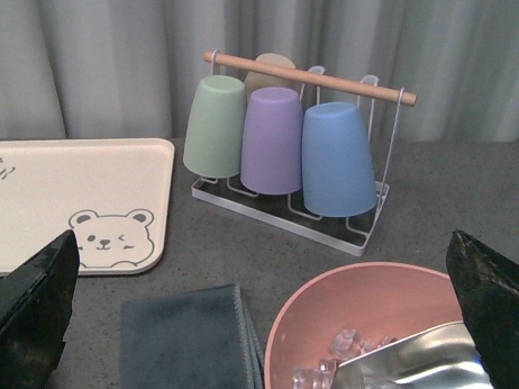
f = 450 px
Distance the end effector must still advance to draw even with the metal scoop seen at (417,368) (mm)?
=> 117 millimetres
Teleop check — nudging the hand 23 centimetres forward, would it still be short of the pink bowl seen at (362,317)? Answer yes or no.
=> no
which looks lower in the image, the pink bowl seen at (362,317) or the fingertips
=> the pink bowl seen at (362,317)
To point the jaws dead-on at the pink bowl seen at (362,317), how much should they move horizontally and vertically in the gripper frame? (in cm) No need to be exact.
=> right by 11 centimetres and down by 24 centimetres
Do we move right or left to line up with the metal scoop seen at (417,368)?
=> right
